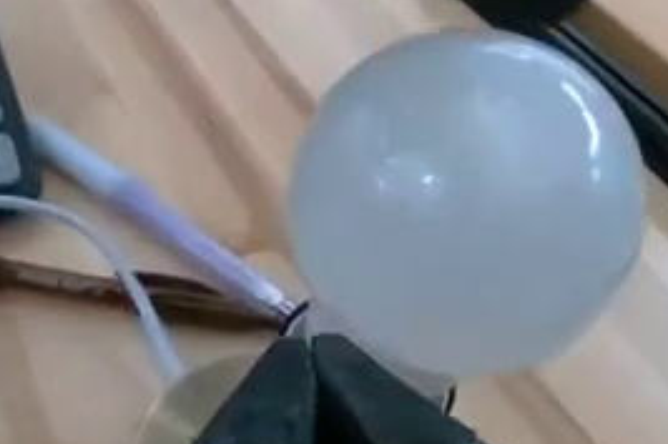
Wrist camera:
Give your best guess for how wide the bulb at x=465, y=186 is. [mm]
Somewhere near 55 millimeters.

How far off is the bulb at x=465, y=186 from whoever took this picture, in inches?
The bulb at x=465, y=186 sits about 4.7 inches away.

